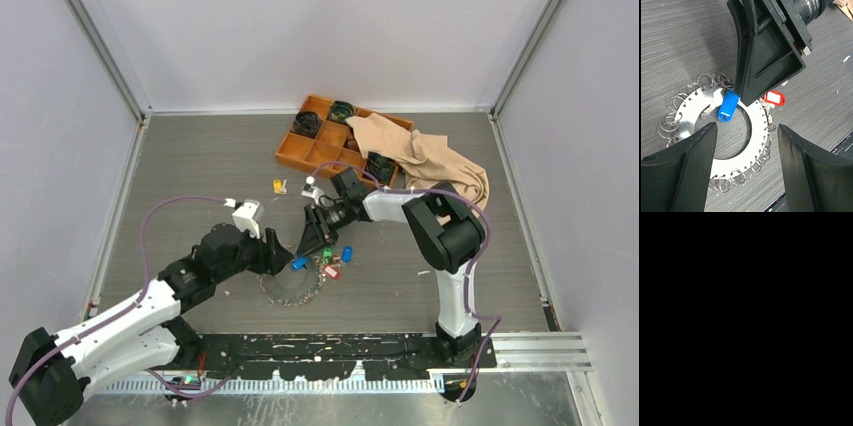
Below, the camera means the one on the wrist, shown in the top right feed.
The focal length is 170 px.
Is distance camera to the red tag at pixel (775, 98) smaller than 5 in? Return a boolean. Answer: False
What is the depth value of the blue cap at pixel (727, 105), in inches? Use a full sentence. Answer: The blue cap at pixel (727, 105) sits 9.9 in from the camera.
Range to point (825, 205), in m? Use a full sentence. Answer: Seen from the camera, point (825, 205) lies at a depth of 0.063 m.
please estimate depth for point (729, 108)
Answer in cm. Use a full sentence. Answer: The estimated depth of point (729, 108) from the camera is 25.2 cm.
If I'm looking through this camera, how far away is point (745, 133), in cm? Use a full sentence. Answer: In this image, the depth of point (745, 133) is roughly 27.3 cm.
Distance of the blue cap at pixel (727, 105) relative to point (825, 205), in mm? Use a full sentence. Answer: Going straight from point (825, 205) to the blue cap at pixel (727, 105) covers 200 mm.
